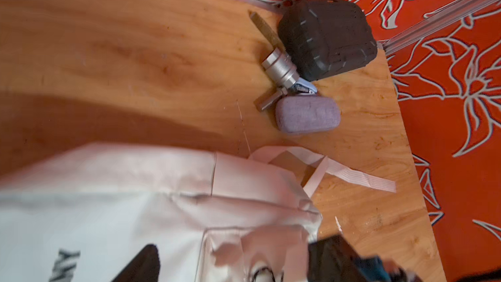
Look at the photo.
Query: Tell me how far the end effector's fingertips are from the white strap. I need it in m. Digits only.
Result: 0.286
